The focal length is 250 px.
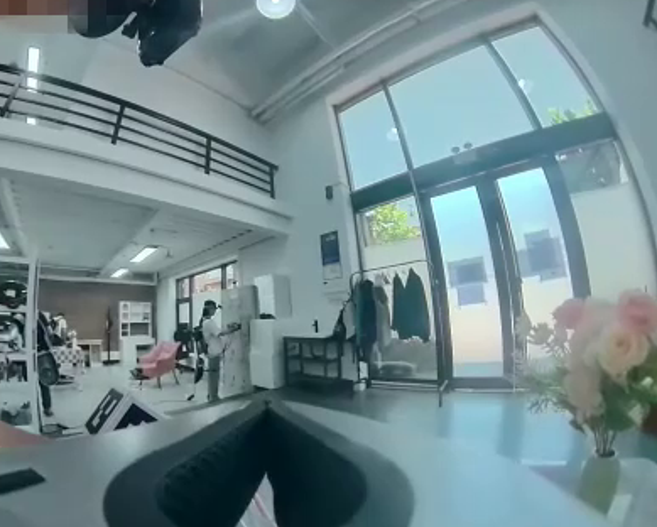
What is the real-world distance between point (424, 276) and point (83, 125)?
4.183m

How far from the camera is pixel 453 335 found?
8.694 ft

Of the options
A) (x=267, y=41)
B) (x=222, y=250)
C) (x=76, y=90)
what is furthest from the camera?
(x=222, y=250)

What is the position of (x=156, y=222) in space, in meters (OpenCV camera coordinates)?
(-2.408, -0.614, 3.056)

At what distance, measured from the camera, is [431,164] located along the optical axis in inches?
113.43

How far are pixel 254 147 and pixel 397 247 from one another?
2.688m

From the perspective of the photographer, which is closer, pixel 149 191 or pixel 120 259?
pixel 149 191

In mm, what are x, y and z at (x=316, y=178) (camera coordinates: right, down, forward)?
(-146, -1226, 3589)

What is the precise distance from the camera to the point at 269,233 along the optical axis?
377.3 cm

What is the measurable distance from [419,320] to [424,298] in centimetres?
24.8

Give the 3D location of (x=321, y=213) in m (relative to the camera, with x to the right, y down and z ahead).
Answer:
(-0.083, -0.687, 3.503)

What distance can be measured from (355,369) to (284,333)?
109.4cm

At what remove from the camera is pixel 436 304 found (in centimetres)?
274.7

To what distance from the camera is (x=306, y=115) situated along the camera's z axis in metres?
3.787

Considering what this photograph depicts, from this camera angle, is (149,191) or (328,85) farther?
(328,85)

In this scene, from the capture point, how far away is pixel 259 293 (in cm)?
373.6

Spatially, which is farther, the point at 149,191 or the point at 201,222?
the point at 201,222

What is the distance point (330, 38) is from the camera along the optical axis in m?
2.957

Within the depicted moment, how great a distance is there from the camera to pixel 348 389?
2771mm

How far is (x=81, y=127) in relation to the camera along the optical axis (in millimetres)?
1758

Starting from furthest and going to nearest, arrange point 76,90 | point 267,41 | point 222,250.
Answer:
1. point 222,250
2. point 267,41
3. point 76,90

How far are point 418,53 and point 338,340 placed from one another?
12.656ft

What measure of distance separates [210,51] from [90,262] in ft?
16.179
